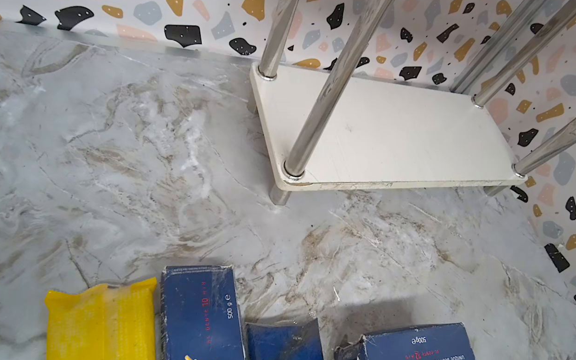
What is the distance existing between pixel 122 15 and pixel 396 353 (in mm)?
562

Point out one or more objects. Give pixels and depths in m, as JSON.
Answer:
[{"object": "chrome legs", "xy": [318, 103], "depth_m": 0.306}, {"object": "yellow spaghetti bag", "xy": [96, 344], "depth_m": 0.260}]

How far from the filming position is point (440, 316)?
0.414 m

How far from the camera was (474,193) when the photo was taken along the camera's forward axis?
59.0 centimetres

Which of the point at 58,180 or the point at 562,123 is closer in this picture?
the point at 58,180

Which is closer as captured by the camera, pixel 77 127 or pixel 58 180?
pixel 58 180

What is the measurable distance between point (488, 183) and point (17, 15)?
28.92 inches

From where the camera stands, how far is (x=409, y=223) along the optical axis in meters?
0.491

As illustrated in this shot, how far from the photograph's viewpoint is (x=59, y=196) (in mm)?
347

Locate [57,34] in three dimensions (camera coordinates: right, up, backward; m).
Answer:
(-0.315, 0.184, -0.473)

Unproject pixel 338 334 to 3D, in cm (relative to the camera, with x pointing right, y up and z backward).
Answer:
(6.1, -17.5, -35.5)

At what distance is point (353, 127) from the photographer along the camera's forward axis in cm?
46.4

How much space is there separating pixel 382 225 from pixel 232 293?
258mm

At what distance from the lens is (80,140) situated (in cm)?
39.2

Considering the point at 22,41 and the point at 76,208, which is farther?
the point at 22,41

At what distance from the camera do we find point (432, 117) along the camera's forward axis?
21.61 inches

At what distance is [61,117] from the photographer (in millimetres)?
401

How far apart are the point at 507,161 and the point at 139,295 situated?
0.620m
